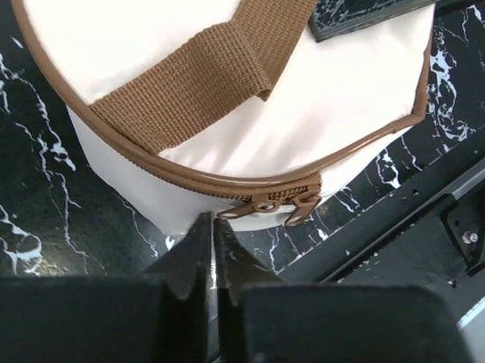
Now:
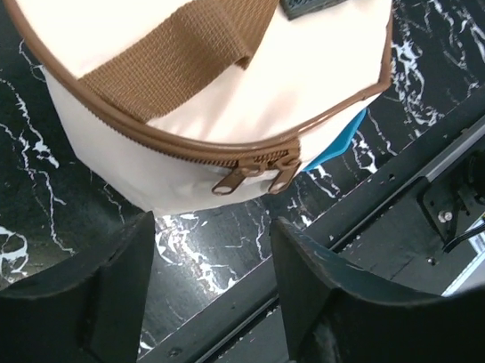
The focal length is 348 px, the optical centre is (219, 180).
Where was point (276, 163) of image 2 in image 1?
[293, 199]
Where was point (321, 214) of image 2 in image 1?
[338, 229]
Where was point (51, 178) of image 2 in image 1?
[67, 180]
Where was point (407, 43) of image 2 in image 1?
[441, 52]
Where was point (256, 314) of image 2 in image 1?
hidden
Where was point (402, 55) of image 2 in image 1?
[435, 65]
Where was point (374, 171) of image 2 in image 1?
[397, 186]
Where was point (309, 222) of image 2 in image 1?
[325, 236]
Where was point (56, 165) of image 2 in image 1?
[73, 168]
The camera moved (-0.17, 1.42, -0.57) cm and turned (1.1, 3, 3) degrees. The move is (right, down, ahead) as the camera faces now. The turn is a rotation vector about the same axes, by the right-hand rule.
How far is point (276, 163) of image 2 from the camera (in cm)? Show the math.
Match in image 1: (293, 199)
Lens distortion: small
Without the rotation = (293, 199) rotated by (-1.1, -3, -3) degrees = (275, 202)
Disparity in y = 202 − 163 = 39 px
Pixels from centre = 202 − 180 = 22 px
Depth = (focal length × move down − pixels from centre × move ahead) / disparity = (348 × 1.42 − 22 × (-0.57)) / 39 = (494.16 − (-12.54)) / 39 = 506.7 / 39 = 13.0 cm
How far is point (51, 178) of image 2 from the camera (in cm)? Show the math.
Match in image 1: (67, 180)
Lens distortion: small
Without the rotation = (67, 180) rotated by (-1.1, -3, -3) degrees = (45, 195)
Disparity in y = 195 − 178 = 17 px
Pixels from centre = 195 − 180 = 15 px
Depth = (focal length × move down − pixels from centre × move ahead) / disparity = (348 × 1.42 − 15 × (-0.57)) / 17 = (494.16 − (-8.55)) / 17 = 502.71 / 17 = 29.6 cm
